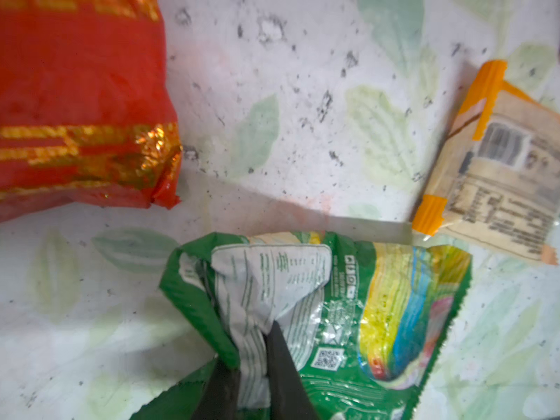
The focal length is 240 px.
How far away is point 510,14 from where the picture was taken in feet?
0.408

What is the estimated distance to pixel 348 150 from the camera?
0.380 feet

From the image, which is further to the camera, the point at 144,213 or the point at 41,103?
the point at 144,213

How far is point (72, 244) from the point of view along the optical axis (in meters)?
0.088

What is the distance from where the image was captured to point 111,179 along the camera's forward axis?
0.218ft

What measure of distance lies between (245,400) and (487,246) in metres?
0.142

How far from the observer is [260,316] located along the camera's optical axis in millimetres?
86

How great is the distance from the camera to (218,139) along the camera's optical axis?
9.6cm

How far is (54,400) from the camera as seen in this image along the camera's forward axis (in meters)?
0.102

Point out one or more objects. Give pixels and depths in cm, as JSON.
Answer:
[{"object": "green packet", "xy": [345, 309], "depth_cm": 10.4}, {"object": "red packet", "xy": [36, 109], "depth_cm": 5.4}]

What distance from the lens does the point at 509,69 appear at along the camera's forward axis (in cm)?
13.3

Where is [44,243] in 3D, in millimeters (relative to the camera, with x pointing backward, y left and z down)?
(-85, 94, 12)

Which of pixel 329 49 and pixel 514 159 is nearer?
pixel 329 49

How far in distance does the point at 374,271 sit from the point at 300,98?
0.255ft

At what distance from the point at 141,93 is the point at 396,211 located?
0.128m

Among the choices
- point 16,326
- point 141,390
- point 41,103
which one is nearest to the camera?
point 41,103

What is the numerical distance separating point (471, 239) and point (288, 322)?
0.107 meters

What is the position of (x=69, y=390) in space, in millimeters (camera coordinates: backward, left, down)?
(-103, 99, 80)
